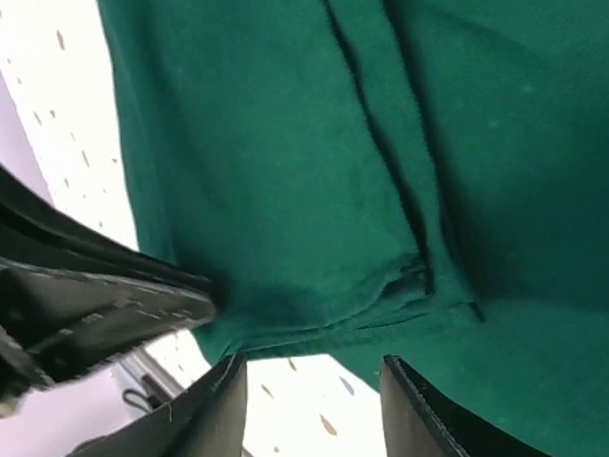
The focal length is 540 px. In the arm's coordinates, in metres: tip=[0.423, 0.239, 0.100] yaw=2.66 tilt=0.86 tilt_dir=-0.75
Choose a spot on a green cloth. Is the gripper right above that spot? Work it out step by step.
Green cloth: pixel (467, 168)
Spot straight below the gripper: (422, 294)
Error right in the image ≈ 0.001 m
Error up in the image ≈ 0.041 m
Image right, in the arm's axes = (cos(yaw), sin(yaw)) = (cos(2.66), sin(2.66)) = (-0.886, 0.463)
Image up, in the arm's axes = (-sin(yaw), cos(yaw)) = (-0.463, -0.886)
Move = error right · image right + error up · image up = 0.001 · (-0.886, 0.463) + 0.041 · (-0.463, -0.886) = (-0.020, -0.036) m
Goal = tip + move = (0.423, 0.239) + (-0.020, -0.036) = (0.403, 0.203) m
Distance to move = √((-0.020)² + (-0.036)²) = 0.041 m
Lined up (within 0.02 m)? 0.041 ≥ 0.02, so no
